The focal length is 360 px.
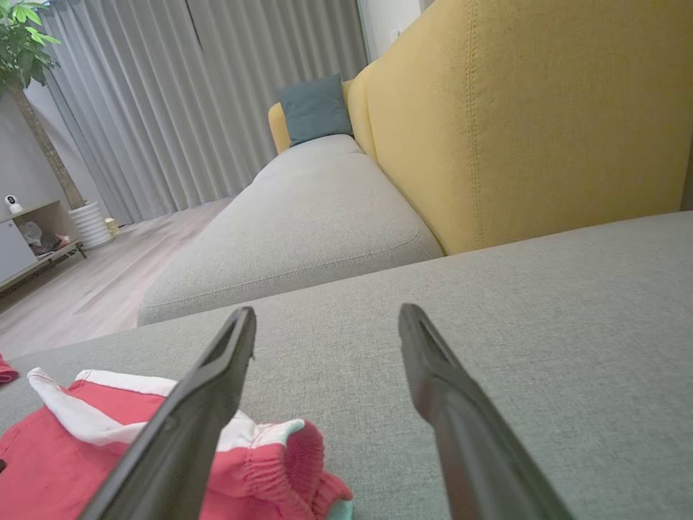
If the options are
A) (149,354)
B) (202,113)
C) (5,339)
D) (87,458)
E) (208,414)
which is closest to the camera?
(208,414)

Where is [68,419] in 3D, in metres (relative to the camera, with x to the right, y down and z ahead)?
(-0.191, 0.110, 0.221)

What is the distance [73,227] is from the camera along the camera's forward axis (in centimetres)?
281.8

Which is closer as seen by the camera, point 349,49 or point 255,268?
point 255,268

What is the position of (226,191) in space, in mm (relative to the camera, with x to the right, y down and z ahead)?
(-1266, -717, 3737)

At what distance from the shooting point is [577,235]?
39.6 cm

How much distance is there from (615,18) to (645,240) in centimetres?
25.7

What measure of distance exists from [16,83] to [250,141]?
6.217 ft

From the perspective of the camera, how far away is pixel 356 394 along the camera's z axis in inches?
8.83

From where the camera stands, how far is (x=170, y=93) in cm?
337.9

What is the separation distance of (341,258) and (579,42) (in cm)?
39.1

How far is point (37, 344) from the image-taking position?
1.429 meters

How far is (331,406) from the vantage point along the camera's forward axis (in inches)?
8.64

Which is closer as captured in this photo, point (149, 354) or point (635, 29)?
point (149, 354)

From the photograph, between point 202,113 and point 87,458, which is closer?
point 87,458

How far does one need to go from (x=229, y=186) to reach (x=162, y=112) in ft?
3.028

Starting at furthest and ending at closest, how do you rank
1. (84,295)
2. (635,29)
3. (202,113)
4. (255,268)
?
(202,113)
(84,295)
(255,268)
(635,29)

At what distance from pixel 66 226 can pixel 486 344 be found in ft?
11.473

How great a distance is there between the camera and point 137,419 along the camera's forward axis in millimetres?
234

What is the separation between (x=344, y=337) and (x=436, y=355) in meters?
0.201

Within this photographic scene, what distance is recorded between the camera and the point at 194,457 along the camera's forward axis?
65 millimetres

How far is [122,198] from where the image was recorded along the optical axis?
3.704 metres

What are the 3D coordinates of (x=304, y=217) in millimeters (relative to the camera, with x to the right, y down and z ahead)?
(-84, -84, 719)
